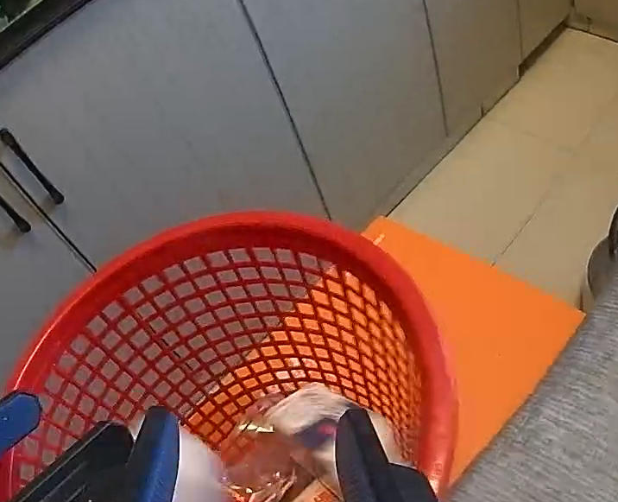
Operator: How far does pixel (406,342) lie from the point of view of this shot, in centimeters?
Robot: 19 centimeters from the camera.
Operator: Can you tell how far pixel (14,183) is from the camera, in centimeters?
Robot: About 57 centimeters from the camera.
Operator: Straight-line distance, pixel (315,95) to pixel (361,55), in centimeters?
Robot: Close to 12 centimeters.
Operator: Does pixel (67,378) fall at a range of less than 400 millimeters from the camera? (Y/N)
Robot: Y
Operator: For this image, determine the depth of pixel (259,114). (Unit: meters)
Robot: Estimated at 0.80 meters.
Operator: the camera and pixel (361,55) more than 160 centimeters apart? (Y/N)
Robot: N
